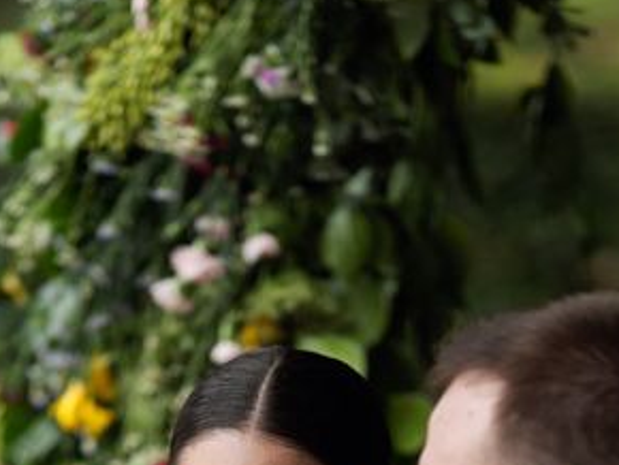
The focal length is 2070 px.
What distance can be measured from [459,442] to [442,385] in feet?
0.41

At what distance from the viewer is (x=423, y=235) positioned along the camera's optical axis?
368cm

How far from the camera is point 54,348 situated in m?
3.82

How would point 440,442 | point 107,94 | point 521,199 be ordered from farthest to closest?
point 521,199, point 107,94, point 440,442

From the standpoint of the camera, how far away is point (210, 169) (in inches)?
143

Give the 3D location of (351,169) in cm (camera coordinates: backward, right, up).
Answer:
(-360, 7, 11)

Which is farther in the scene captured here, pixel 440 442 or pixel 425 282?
pixel 425 282

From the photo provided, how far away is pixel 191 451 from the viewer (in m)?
2.82

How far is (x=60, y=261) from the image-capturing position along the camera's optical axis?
3.79 m

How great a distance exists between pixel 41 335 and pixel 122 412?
0.70 feet

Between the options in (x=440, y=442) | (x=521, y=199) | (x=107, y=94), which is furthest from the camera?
(x=521, y=199)

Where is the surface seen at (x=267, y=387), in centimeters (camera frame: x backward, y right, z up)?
(-281, -6, -21)

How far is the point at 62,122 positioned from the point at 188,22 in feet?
1.16

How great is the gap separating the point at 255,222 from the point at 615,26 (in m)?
18.1

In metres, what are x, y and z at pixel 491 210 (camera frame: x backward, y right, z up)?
(-10.98, 0.97, 0.12)

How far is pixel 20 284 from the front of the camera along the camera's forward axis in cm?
398

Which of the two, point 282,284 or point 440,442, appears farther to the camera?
point 282,284

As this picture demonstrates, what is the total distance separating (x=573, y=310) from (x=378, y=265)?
1.25m

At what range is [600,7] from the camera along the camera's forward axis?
62.3ft

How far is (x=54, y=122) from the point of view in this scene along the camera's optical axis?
3678 millimetres

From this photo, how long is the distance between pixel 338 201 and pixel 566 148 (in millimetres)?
592

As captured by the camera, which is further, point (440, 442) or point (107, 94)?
point (107, 94)

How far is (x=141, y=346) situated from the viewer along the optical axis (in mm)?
3769
